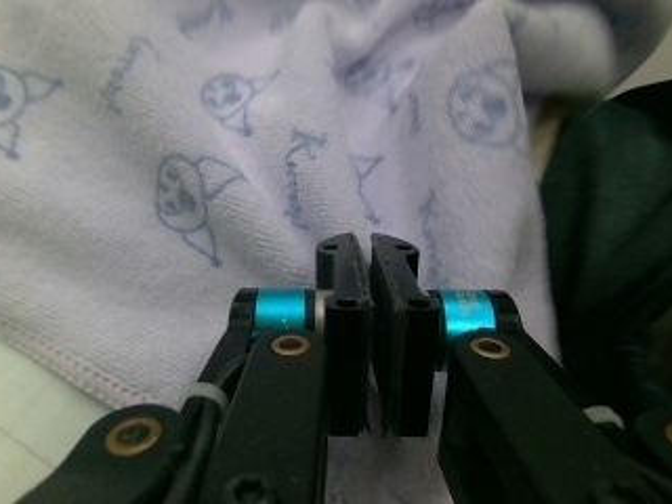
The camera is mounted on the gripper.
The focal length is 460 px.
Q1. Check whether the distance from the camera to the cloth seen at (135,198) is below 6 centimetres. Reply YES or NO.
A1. NO.

